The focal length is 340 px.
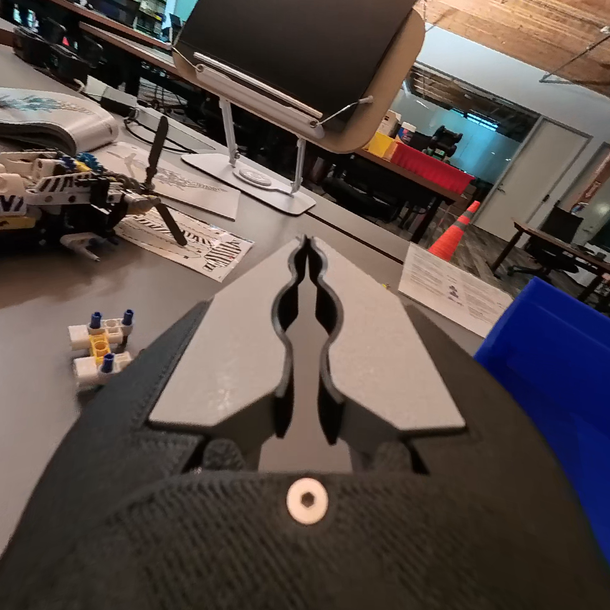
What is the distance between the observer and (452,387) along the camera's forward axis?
0.073 m

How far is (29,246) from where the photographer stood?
0.784 ft

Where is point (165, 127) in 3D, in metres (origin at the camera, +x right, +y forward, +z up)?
(-0.124, 0.286, 0.160)

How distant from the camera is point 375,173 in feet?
5.794

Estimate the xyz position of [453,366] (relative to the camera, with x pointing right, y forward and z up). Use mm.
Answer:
(34, 78, -13)

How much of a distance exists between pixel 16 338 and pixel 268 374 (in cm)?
17.9

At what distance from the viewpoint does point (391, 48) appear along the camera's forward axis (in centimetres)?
43.4

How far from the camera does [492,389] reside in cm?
7.3

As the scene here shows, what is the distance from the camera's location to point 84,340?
0.182 m

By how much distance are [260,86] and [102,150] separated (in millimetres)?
225

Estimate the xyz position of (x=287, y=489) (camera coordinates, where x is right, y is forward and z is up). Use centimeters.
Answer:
(-0.2, 5.5, -2.7)

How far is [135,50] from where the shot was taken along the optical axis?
69.24 inches

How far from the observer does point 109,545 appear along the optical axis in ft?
0.163

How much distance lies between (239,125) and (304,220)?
179.3 centimetres

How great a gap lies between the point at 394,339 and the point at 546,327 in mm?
364

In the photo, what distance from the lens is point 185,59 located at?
1.507 feet

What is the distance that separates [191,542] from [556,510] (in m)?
0.055
